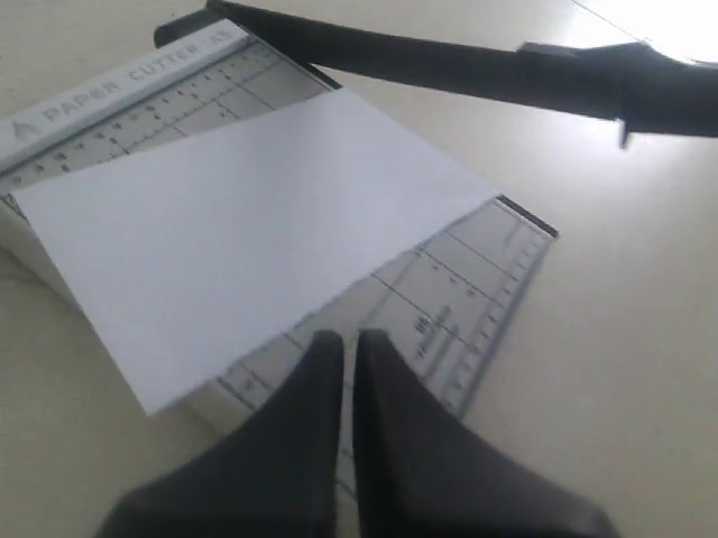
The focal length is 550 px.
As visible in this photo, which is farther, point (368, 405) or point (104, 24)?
point (104, 24)

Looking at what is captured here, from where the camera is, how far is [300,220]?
25.1 centimetres

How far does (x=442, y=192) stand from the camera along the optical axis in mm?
289

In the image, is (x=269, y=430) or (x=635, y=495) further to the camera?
(x=635, y=495)

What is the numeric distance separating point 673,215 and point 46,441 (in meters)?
0.381

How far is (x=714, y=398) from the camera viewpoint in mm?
288

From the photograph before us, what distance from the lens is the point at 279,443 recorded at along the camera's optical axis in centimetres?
7.1

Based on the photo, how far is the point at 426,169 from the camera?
297 millimetres

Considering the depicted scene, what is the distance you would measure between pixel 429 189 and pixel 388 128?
4.9 cm

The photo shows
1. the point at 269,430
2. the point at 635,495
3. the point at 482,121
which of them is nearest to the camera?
the point at 269,430

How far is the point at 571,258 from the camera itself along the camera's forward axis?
327mm

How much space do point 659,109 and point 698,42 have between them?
0.410 m

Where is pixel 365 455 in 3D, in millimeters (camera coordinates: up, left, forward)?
(-36, -1, 95)

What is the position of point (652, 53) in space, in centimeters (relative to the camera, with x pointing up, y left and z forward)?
(8.4, -12.9, 24.5)

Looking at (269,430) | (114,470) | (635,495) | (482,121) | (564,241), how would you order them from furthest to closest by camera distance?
(482,121), (564,241), (635,495), (114,470), (269,430)

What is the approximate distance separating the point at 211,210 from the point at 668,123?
207 mm

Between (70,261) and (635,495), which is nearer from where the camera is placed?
(70,261)

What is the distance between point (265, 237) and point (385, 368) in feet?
0.501

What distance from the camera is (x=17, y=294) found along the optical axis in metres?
0.237

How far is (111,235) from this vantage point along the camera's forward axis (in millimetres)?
221

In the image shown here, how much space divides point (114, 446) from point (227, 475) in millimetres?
173

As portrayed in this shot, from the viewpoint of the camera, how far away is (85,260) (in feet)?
0.693

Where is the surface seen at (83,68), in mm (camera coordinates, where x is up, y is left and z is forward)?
(104, 163, 332)
